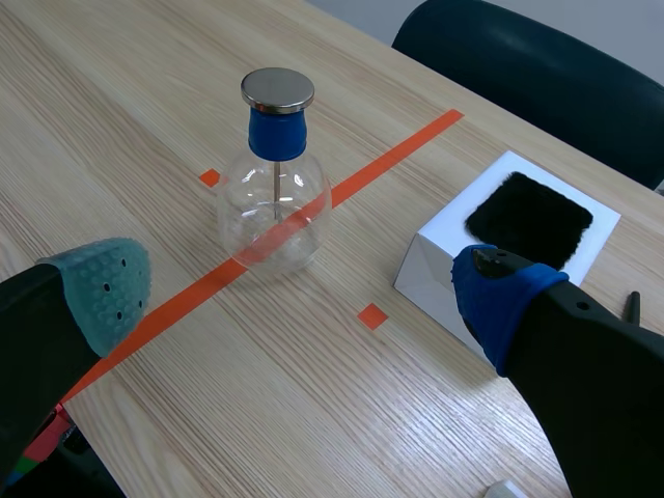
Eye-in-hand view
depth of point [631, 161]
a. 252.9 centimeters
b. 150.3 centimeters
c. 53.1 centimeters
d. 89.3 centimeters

c. 53.1 centimeters

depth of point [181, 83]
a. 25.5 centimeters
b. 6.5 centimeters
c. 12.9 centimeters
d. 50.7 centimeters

d. 50.7 centimeters

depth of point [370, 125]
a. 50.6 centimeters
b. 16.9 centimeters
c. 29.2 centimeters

a. 50.6 centimeters

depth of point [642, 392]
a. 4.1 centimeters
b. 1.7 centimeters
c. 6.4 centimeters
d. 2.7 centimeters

c. 6.4 centimeters

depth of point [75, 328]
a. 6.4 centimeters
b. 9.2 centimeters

b. 9.2 centimeters

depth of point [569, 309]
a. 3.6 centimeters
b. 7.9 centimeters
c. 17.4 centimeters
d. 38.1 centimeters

b. 7.9 centimeters

